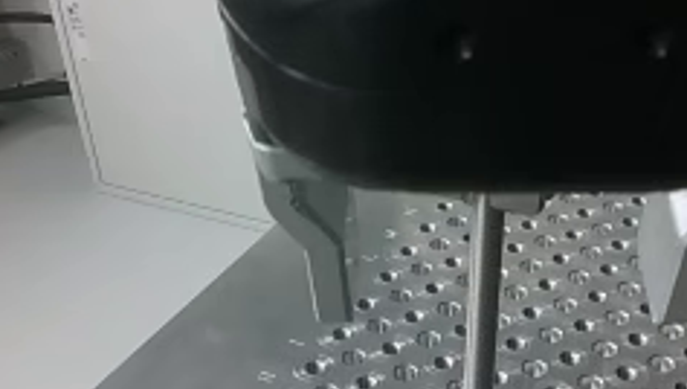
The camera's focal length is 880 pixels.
Q1. Taking 0.5 metres as the threshold, is the point at (x=673, y=344) beyond it from the camera? Yes or no?
A1. No.

Q2. Taking 0.7 metres as the threshold, is the point at (x=239, y=323) beyond it from the camera? Yes or no?
A2. No.

Q3. Taking 0.09 metres as the threshold, is the thin post at pixel (x=479, y=358) beyond it from the camera? Yes or no?
A3. Yes.

Q4. Taking 0.73 metres as the threshold, is the point at (x=128, y=219) beyond it from the camera? Yes or no?
A4. Yes.

Q5. Taking 1 metre as the threshold, is the point at (x=18, y=47) beyond it from the camera? Yes or no?
A5. Yes.

Q6. Taking 3.1 metres as the threshold, is the point at (x=172, y=222) beyond it from the camera? Yes or no?
A6. No.

Q7. How far away does the point at (x=73, y=259) sit from the point where this was shot? Reply in plain English.
A7. In this image, the depth of the point at (x=73, y=259) is roughly 1.62 metres.

